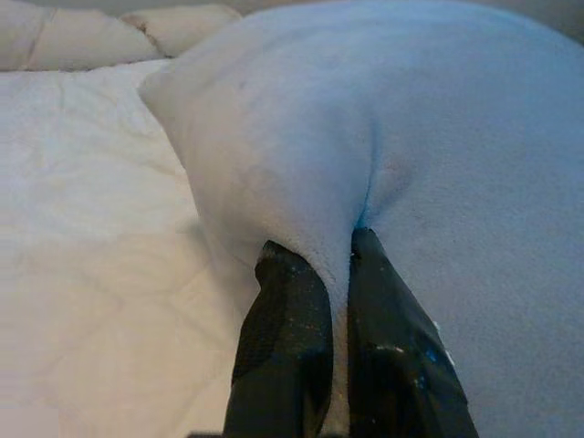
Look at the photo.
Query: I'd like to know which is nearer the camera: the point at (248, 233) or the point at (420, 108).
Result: point at (248, 233)
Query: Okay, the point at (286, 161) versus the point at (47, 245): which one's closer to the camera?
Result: point at (286, 161)
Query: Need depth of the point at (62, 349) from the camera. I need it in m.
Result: 0.305
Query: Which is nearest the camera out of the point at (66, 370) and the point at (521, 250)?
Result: point at (521, 250)
